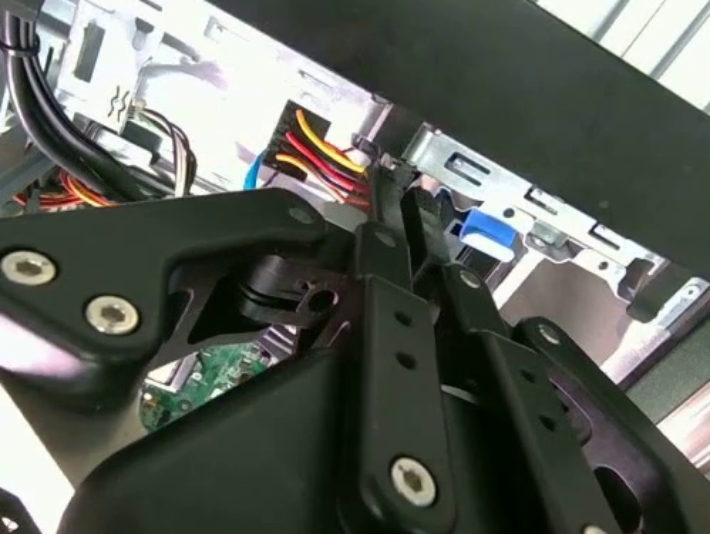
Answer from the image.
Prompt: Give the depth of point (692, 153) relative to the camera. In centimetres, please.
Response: Approx. 13.8 centimetres.

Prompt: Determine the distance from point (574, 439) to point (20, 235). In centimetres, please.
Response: Approx. 8.4 centimetres.

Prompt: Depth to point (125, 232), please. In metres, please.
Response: Approx. 0.085 metres.

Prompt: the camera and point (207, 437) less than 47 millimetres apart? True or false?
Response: False.

